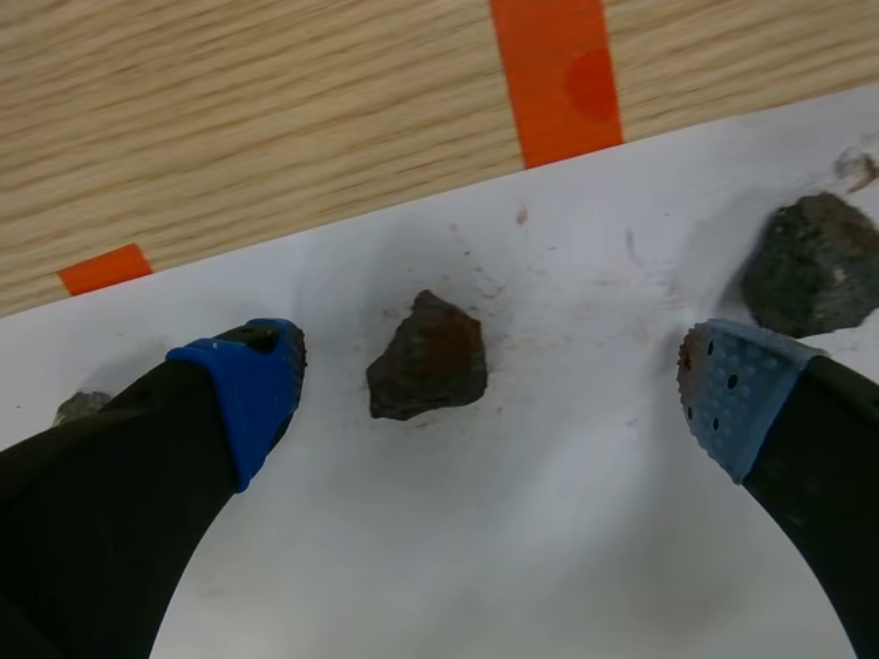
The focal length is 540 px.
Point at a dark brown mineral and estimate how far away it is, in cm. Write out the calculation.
Position in the image: (431, 367)
Endpoints: (417, 297), (430, 408)
Size in the image = sqrt((430 - 417)^2 + (408 - 297)^2) = 112 px
Physical size: about 2.4 cm
Distance = focal length * physical size / size in the image = 540 * 2.4 / 112 = 11.6 cm
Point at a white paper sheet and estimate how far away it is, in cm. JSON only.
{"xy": [547, 521], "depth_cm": 13.9}
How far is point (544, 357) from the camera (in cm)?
12.3
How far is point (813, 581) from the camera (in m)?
0.146
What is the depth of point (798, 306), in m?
0.103
